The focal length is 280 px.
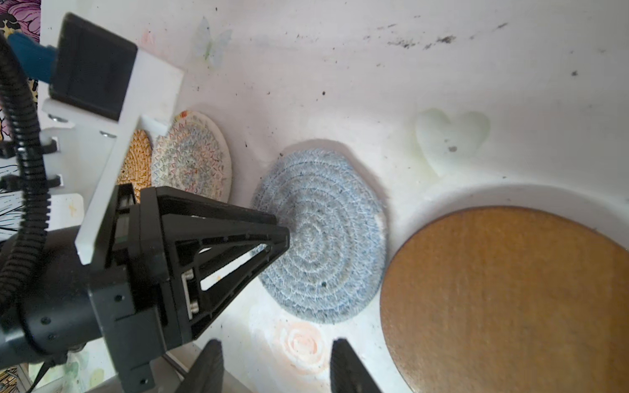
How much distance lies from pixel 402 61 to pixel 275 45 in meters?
0.090

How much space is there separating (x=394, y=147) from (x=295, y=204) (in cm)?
7.1

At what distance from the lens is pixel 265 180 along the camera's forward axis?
205 mm

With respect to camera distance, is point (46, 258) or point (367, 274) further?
point (367, 274)

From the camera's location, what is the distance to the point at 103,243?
114 millimetres

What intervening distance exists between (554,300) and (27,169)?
0.227 metres

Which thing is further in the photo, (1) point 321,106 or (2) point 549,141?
(1) point 321,106

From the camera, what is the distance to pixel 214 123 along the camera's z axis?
8.73 inches

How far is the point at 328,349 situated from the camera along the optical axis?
194 millimetres

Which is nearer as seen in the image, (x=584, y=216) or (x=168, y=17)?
(x=584, y=216)

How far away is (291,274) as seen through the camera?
197 mm

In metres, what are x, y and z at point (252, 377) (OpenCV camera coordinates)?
(-0.052, 0.138, 0.224)

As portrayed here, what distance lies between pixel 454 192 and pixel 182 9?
264mm

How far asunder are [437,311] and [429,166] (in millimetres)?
71

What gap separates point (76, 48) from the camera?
92mm

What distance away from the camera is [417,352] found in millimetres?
160

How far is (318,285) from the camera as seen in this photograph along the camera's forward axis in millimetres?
187

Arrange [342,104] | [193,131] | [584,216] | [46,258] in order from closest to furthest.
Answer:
[46,258] < [584,216] < [342,104] < [193,131]

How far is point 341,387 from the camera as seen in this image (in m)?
0.080

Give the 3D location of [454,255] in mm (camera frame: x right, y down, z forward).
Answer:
(68, 27, 150)

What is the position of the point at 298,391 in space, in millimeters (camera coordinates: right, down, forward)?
(-13, 133, 206)

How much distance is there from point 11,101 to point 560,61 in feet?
0.734

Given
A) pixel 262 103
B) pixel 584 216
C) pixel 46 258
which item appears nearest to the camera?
pixel 46 258
